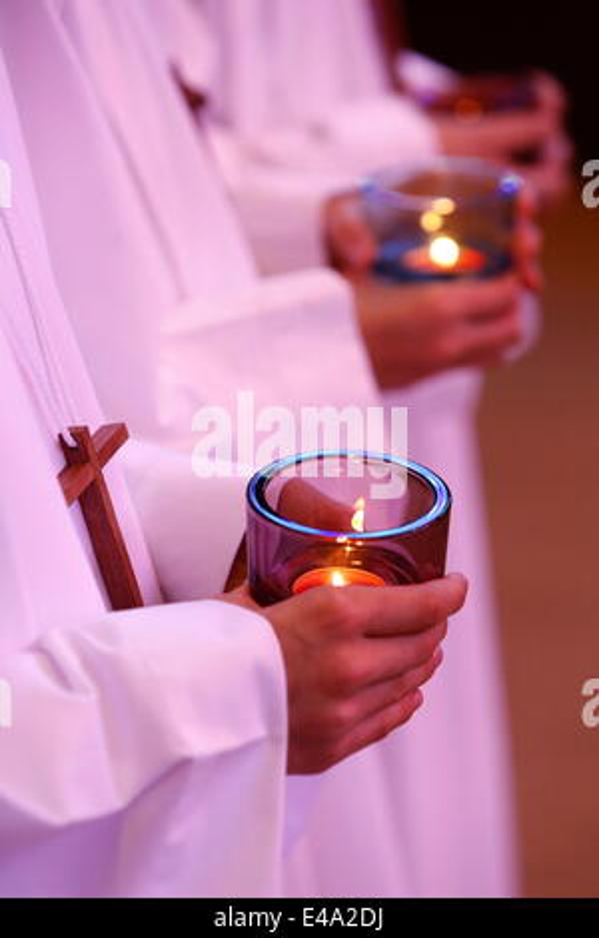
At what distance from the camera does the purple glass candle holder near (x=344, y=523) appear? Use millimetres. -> 717 millimetres
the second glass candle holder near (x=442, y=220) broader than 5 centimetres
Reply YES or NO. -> YES
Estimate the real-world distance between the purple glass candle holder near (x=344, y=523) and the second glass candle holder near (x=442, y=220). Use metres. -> 0.408 metres
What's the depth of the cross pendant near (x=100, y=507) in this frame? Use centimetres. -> 73.5 centimetres
